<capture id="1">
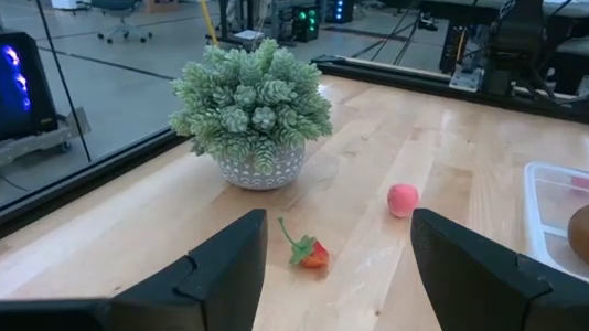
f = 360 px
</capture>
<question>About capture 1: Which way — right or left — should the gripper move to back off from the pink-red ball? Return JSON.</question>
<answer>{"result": "left"}</answer>
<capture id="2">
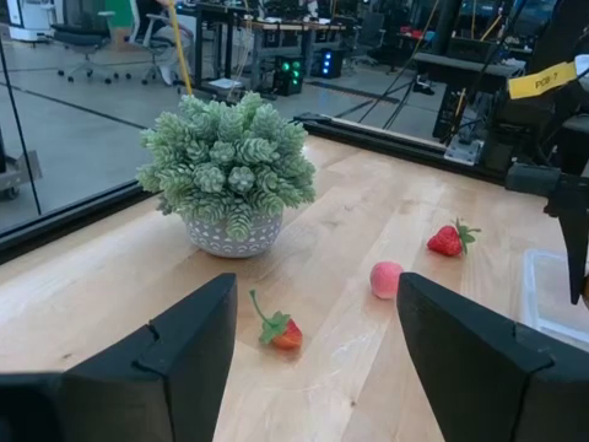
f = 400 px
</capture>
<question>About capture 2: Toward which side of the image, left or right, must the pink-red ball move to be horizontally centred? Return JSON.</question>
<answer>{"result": "left"}</answer>
